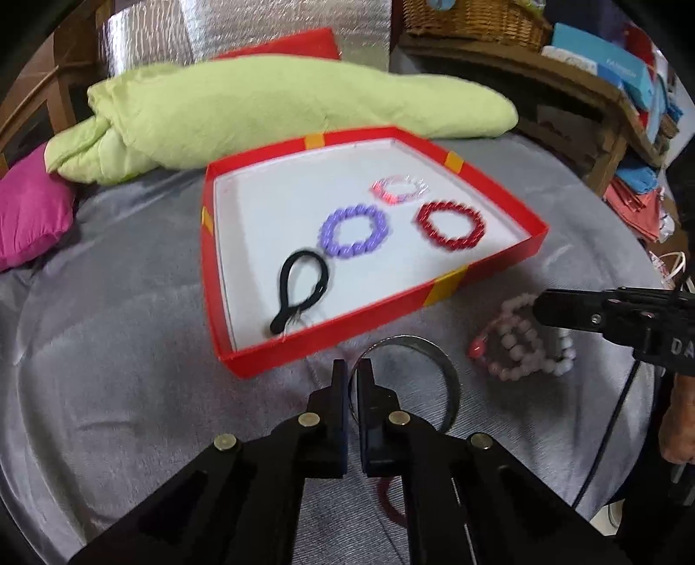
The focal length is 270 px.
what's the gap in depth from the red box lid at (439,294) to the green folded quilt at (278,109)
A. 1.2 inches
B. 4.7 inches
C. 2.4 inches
B
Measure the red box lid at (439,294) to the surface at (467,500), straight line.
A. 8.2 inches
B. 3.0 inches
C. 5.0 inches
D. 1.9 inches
C
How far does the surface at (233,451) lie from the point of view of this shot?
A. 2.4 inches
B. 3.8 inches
A
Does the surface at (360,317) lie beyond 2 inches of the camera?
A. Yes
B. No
A
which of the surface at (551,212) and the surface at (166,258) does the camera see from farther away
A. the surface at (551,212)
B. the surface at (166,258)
A
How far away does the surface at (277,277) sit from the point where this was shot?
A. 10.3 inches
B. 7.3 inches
B
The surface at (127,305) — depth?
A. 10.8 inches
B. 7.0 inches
B
